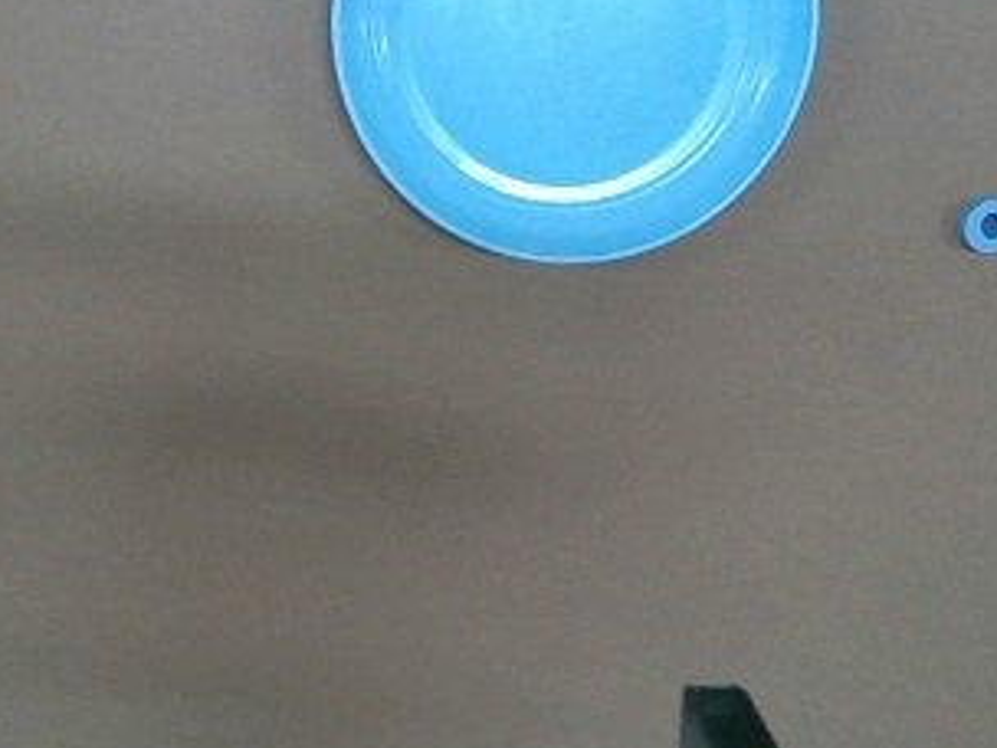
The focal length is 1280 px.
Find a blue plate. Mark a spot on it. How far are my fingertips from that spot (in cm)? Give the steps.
Where the fingertips would meet: at (310, 714), depth ≈ 16.4 cm
Blue plate: at (572, 21), depth ≈ 53.0 cm
Forward = object depth - fingertip depth = 53.0 - 16.4 = 36.6 cm
Right of the fingertips ≈ 8.6 cm
Down from the fingertips ≈ -15.1 cm
Straight-line distance = √(forward² + right² + down²) = √(36.6² + 8.6² + (-15.1)²) = 40.5 cm
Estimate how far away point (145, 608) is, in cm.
58.1
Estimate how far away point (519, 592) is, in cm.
58.6
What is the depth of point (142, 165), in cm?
54.1
